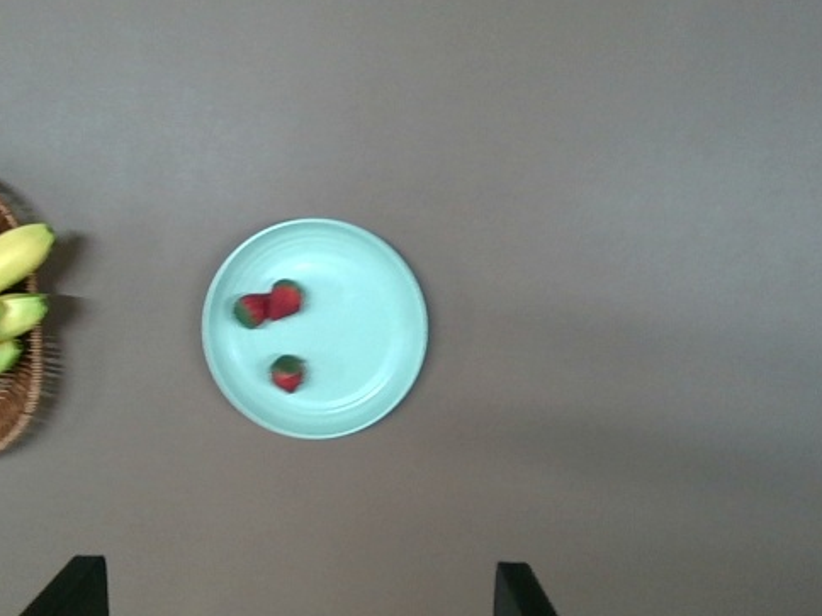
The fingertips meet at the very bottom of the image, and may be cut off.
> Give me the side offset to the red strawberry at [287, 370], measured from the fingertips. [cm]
4cm to the left.
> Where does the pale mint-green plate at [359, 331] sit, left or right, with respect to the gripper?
Right.
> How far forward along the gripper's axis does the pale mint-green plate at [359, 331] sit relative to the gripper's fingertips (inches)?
Approx. 17in.
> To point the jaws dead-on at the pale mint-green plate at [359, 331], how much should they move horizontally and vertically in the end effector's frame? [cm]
2cm to the right, 4cm up.
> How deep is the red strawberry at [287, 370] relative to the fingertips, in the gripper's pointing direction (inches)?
Approx. 17in.
